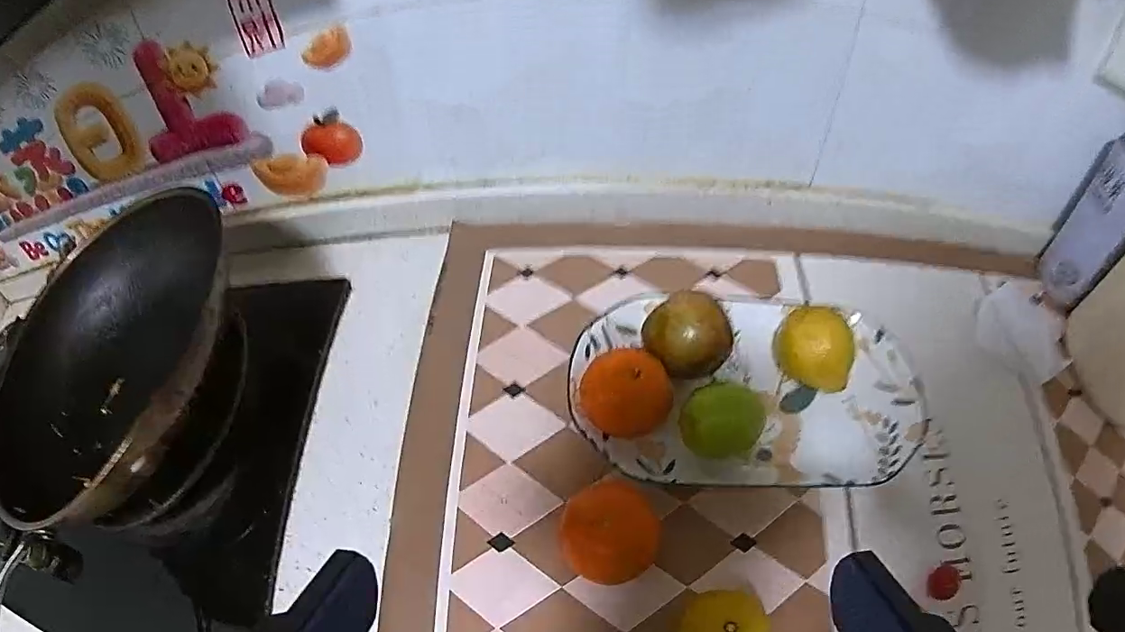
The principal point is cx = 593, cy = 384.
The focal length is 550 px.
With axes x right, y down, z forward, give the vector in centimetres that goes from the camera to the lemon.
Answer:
(15.3, -3.0, 37.8)
